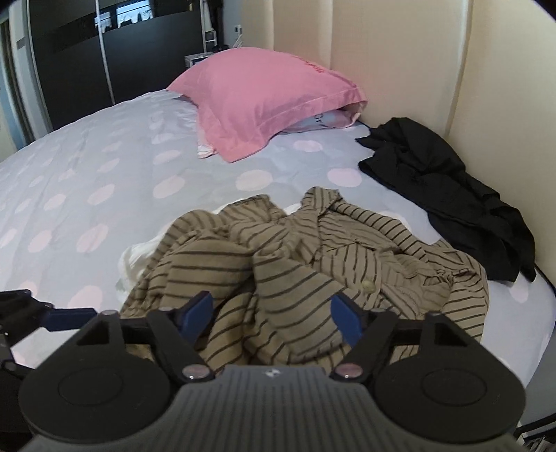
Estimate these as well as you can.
Query: Is the spot at pixel 332,244 out past 10 centimeters from the camera? Return a boolean.
Result: true
Query: What's the length of the vector from the spot at pixel 332,244 to the spot at pixel 191,288?
Result: 16.6 centimeters
Query: In this picture, how far from the camera is the spot at pixel 466,296?
Result: 21.9 centimeters
Query: Would you say the spot at pixel 132,83 or the spot at pixel 463,146 is farther from the camera?
Result: the spot at pixel 132,83
Query: What's farther from the viewpoint: the spot at pixel 330,338 or the spot at pixel 368,100?
Result: the spot at pixel 368,100
Query: Let me know the depth of the spot at pixel 191,288.
Result: 18.3 centimeters
Query: In the actual world, the spot at pixel 466,296 is how far from the spot at pixel 132,83?
Result: 213.6 centimeters
